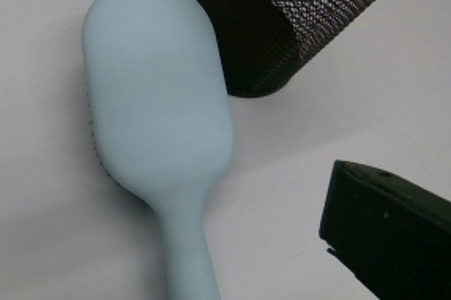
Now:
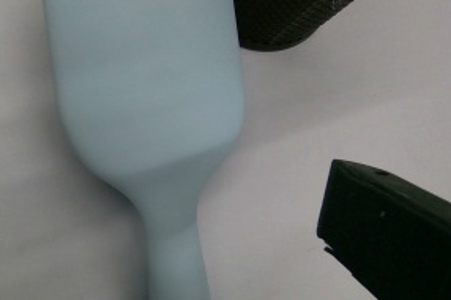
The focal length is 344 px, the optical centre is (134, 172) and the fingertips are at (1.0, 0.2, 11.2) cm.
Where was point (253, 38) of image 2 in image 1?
[238, 88]
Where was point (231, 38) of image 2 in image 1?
[219, 80]
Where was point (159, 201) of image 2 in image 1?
[172, 204]
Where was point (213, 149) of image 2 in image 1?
[213, 160]
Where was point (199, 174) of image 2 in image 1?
[203, 181]
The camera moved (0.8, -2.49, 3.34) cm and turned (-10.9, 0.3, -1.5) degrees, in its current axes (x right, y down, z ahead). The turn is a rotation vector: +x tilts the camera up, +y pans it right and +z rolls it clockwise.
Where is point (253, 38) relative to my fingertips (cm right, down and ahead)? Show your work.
Same point in image 1: (238, 88)
Lens distortion: small
With the camera's turn undone = (238, 88) rotated by (10.9, -0.3, 1.5) degrees = (246, 18)
Shift in y = 18 − 38 = -20 px
Pixels from centre = 18 − 172 = -154 px
Depth = (focal length × move down − pixels from centre × move ahead) / shift = (344 × (-2.49) − (-154) × 3.34) / (-20) = (-856.56 − (-514.36)) / (-20) = -342.2 / (-20) = 17.1 cm
Right of the camera = (x − centre x) × depth / focal length = (253 − 134) × 17.1 / 344 = 5.9 cm
Down from the camera = (y − centre y) × depth / focal length = (38 − 172) × 17.1 / 344 = -6.7 cm
From the fingertips = (right, down, depth) − fingertips = (5.9, -6.7, 17.1) − (1.0, 0.2, 11.2) = (4.9, -6.9, 5.9) cm
Between the fingers? no
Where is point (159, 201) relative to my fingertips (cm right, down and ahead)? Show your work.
Same point in image 1: (172, 204)
Lens distortion: small
With the camera's turn undone = (172, 204) rotated by (10.9, -0.3, 1.5) degrees = (170, 139)
Shift in y = 139 − 201 = -62 px
Pixels from centre = 139 − 172 = -33 px
Depth = (focal length × move down − pixels from centre × move ahead) / shift = (344 × (-2.49) − (-33) × 3.34) / (-62) = (-856.56 − (-110.22)) / (-62) = -746.34 / (-62) = 12.0 cm
Right of the camera = (x − centre x) × depth / focal length = (159 − 134) × 12.0 / 344 = 0.9 cm
Down from the camera = (y − centre y) × depth / focal length = (201 − 172) × 12.0 / 344 = 1.0 cm
From the fingertips = (right, down, depth) − fingertips = (0.9, 1.0, 12.0) − (1.0, 0.2, 11.2) = (-0.1, 0.8, 0.8) cm
Between the fingers? maybe
